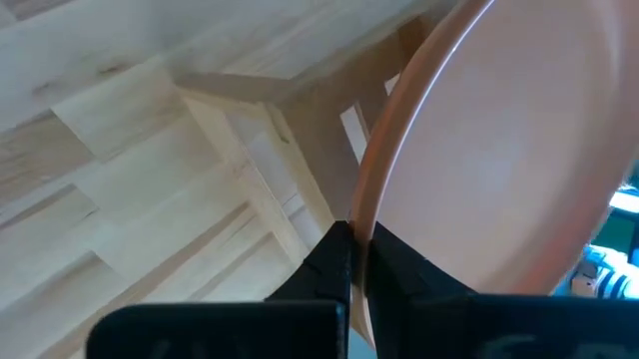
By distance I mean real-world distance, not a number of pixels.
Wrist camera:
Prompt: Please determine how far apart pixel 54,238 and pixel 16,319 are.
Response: Roughly 6.1 cm in a straight line.

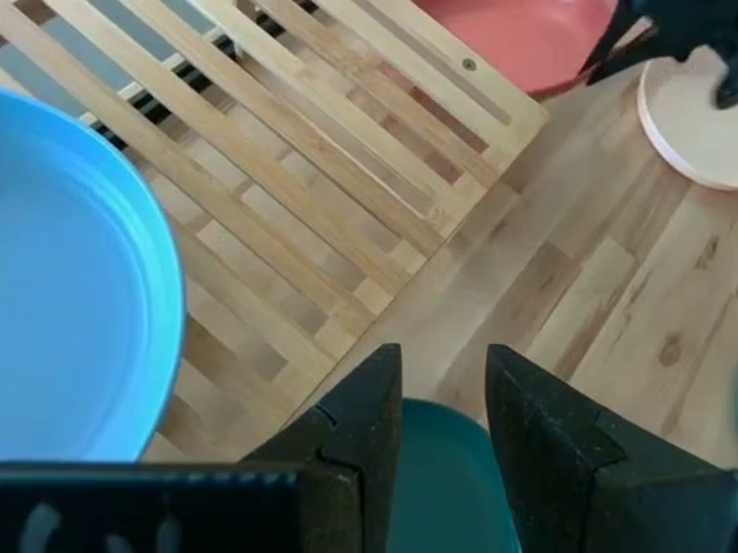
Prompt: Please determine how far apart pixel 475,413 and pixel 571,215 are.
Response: Roughly 21.6 cm in a straight line.

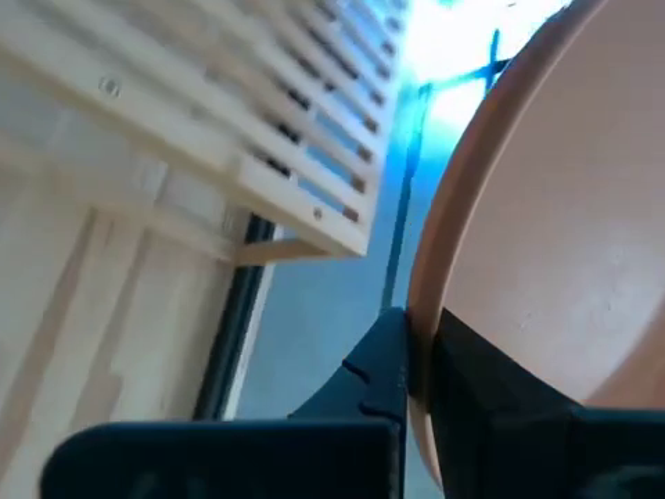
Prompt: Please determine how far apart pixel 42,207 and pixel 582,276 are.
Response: Roughly 36.0 cm in a straight line.

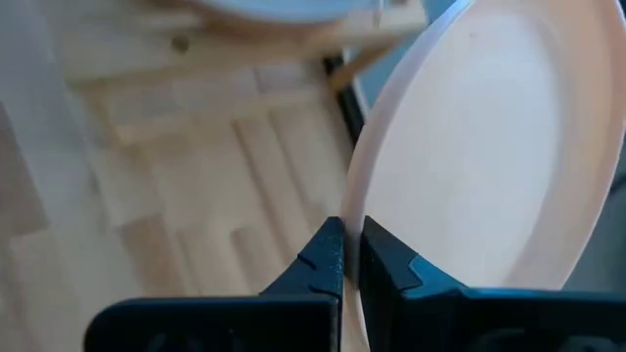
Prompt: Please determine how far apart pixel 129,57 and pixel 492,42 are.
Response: Roughly 17.1 cm in a straight line.

